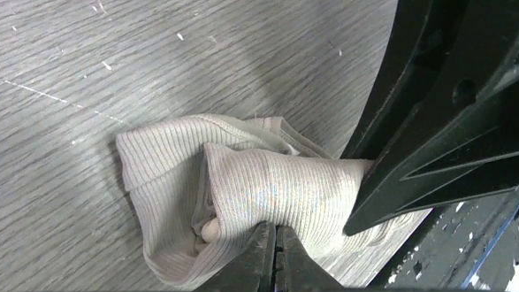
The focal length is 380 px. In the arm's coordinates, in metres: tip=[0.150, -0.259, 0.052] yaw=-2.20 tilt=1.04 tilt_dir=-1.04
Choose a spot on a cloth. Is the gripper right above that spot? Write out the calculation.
Cloth: pixel (221, 172)
Where the gripper would land: (229, 227)
Error right in the image ≈ -0.021 m
Error up in the image ≈ 0.022 m
Image right, in the arm's axes = (cos(yaw), sin(yaw)) = (cos(-2.20), sin(-2.20)) = (-0.589, -0.808)
Image up, in the arm's axes = (-sin(yaw), cos(yaw)) = (0.808, -0.589)
Move = error right × image right + error up × image up = -0.021 × (-0.589, -0.808) + 0.022 × (0.808, -0.589) = (0.030, 0.004) m
Target = tip + move = (0.150, -0.259) + (0.030, 0.004) = (0.180, -0.255) m
Distance to move = √(0.030² + 0.004²) = 0.030 m
Lined up (within 0.02 m)? 0.030 ≥ 0.02, so no
